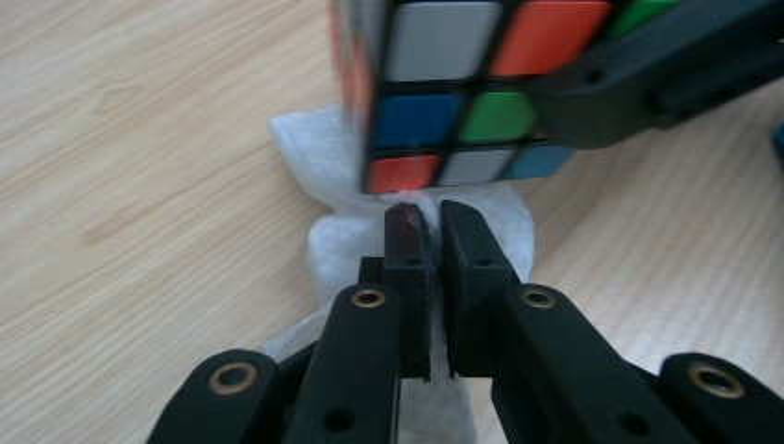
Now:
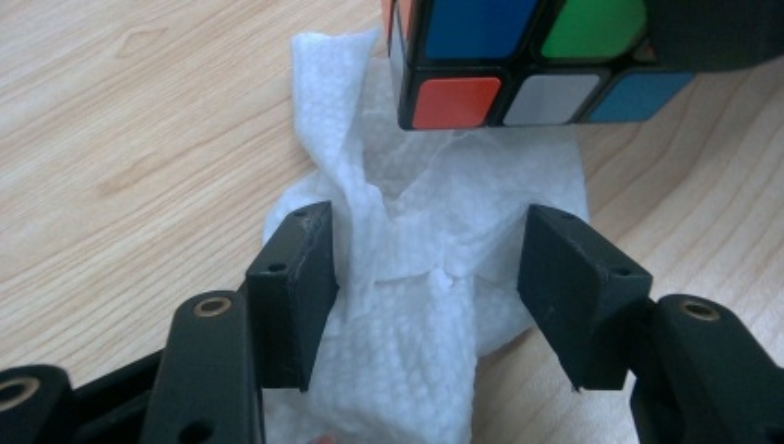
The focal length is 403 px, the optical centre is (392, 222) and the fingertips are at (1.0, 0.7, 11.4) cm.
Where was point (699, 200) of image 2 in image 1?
[603, 225]
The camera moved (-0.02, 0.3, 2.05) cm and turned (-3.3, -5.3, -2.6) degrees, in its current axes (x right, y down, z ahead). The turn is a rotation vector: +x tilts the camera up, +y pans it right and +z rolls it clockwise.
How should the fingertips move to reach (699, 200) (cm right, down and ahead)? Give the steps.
Same point in image 1: (603, 225)
Lens distortion: small
Without the rotation = (603, 225) rotated by (3.3, 5.3, 2.6) degrees = (653, 212)
Shift in x = 653 − 699 = -46 px
Pixels from centre = 653 − 392 = 261 px
Depth = (focal length × move right − pixels from centre × move ahead) ÷ shift = (403 × (-0.02) − 261 × 2.05) ÷ (-46) = (-8.06 − 535.05) ÷ (-46) = -543.11 ÷ (-46) = 11.8 cm
Right of the camera = (x − centre x) × depth ÷ focal length = (699 − 392) × 11.8 ÷ 403 = 9.0 cm
Down from the camera = (y − centre y) × depth ÷ focal length = (200 − 222) × 11.8 ÷ 403 = -0.6 cm
Offset = (right, down, depth) − fingertips = (9.0, -0.6, 11.8) − (1.0, 0.7, 11.4) = (8.0, -1.3, 0.4) cm
Between the fingers? no
